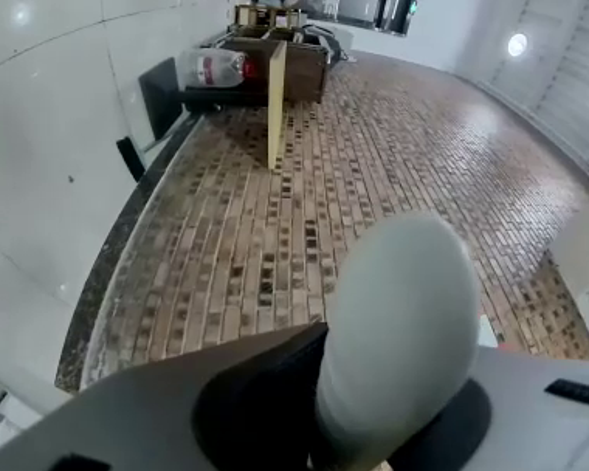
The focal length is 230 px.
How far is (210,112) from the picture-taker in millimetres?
1698

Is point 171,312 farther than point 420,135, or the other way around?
point 420,135

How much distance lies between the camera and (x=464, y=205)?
123.8cm

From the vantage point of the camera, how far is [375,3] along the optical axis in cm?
334.3

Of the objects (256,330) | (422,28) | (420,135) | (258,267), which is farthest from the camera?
(422,28)

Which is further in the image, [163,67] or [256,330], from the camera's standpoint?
[163,67]

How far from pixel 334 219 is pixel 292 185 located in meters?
0.313

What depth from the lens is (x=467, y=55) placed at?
373.5 cm

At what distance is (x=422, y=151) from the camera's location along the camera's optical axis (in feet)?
5.253

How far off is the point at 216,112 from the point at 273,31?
1329 mm

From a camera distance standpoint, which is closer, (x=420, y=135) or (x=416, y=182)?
(x=416, y=182)

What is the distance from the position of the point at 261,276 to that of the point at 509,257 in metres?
1.328

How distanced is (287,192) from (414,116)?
71.52 inches

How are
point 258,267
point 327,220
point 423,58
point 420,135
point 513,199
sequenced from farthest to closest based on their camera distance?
point 423,58, point 420,135, point 513,199, point 327,220, point 258,267

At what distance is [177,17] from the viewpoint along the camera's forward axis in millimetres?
1085

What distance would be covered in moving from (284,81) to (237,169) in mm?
900

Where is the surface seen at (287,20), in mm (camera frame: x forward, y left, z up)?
(2511, 214, 2986)

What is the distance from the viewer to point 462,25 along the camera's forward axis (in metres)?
3.242

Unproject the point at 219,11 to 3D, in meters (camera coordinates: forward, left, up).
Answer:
(1.660, 0.829, 2.116)

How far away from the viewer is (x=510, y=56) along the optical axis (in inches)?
121.95

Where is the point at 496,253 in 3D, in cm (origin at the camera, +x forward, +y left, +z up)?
(101.8, -111.1, -13.3)

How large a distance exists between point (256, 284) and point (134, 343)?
1.622ft

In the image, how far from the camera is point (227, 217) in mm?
1094
